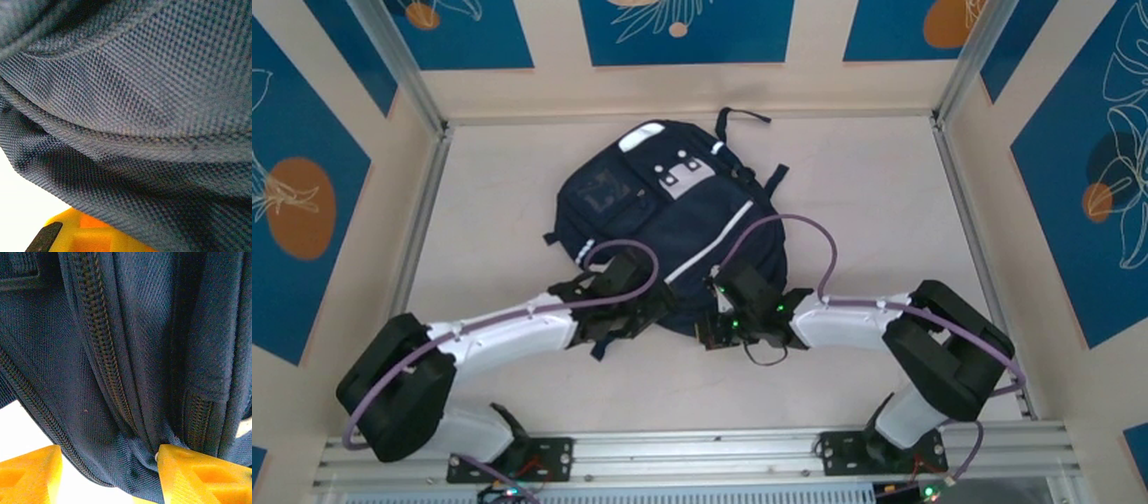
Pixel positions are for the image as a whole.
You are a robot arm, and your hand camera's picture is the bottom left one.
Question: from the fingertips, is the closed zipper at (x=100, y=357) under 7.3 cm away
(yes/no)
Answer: yes

